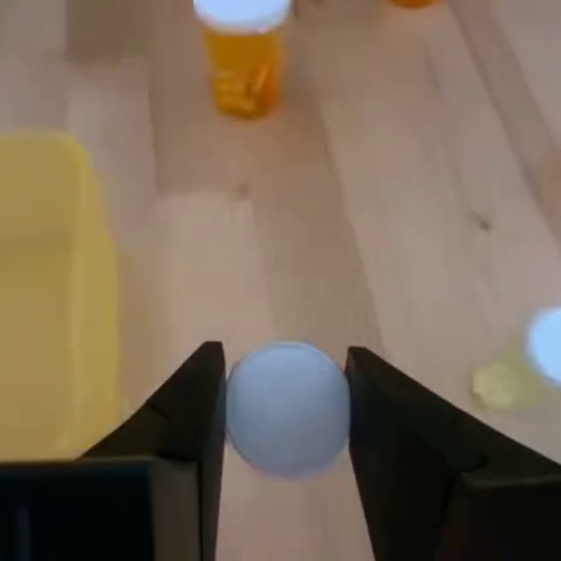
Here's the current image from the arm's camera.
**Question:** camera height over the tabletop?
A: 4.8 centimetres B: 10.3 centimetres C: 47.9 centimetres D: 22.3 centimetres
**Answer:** D: 22.3 centimetres

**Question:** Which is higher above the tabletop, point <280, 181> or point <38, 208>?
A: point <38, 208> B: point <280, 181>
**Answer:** A: point <38, 208>

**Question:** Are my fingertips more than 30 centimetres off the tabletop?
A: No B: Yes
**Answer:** A: No

